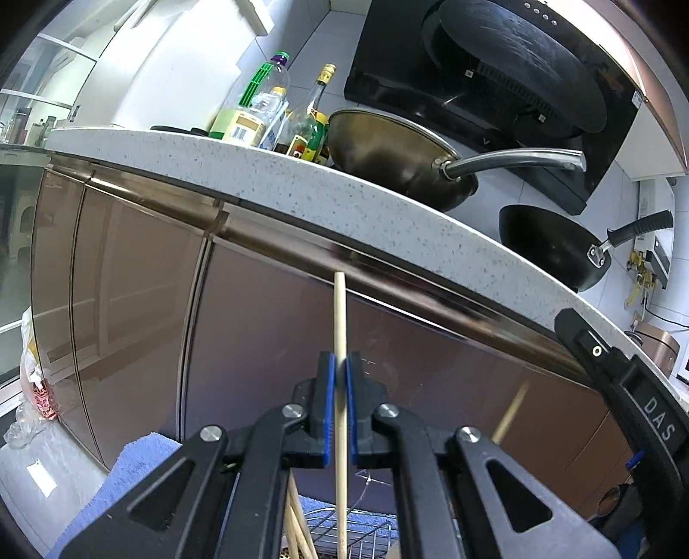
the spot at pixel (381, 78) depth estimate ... 22.2 in
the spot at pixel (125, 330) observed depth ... 9.2 in
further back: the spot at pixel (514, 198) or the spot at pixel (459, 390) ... the spot at pixel (514, 198)
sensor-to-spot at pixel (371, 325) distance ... 8.1 in
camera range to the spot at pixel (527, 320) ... 7.4 in
